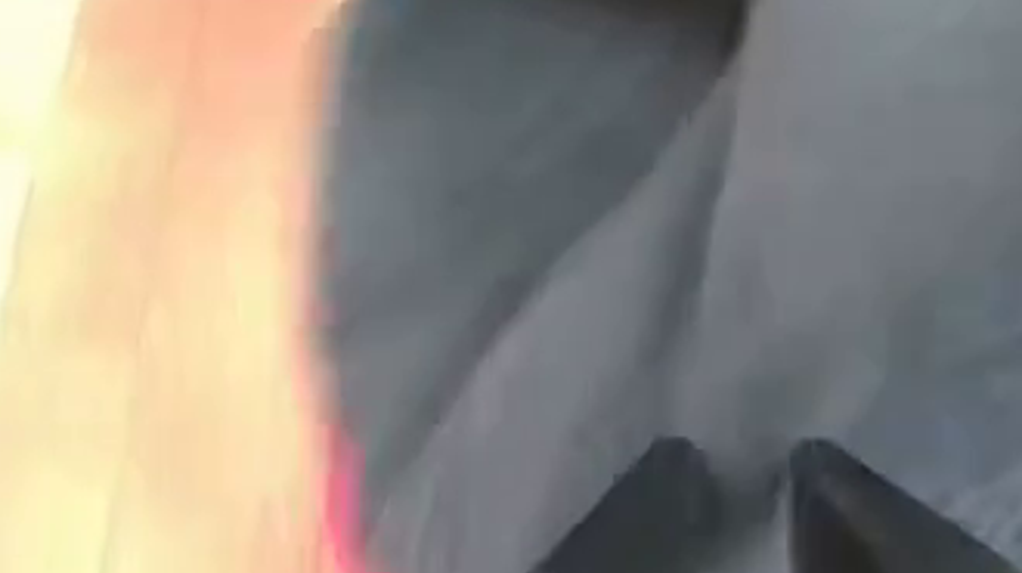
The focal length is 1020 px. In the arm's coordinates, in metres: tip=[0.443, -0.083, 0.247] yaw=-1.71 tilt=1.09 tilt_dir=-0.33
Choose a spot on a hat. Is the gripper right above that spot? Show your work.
Hat: at (732, 404)
Where the gripper would land: (728, 517)
Error right in the image ≈ -0.001 m
Error up in the image ≈ 0.012 m
Image right, in the arm's axes = (cos(yaw), sin(yaw)) = (cos(-1.71), sin(-1.71)) = (-0.139, -0.990)
Image up, in the arm's axes = (-sin(yaw), cos(yaw)) = (0.990, -0.139)
Move = error right × image right + error up × image up = -0.001 × (-0.139, -0.990) + 0.012 × (0.990, -0.139) = (0.012, -0.001) m
New position = tip + move = (0.443, -0.083) + (0.012, -0.001) = (0.455, -0.084) m
Distance to move = √(0.012² + (-0.001)²) = 0.012 m
Lined up (within 0.02 m)? 0.012 < 0.02, so yes
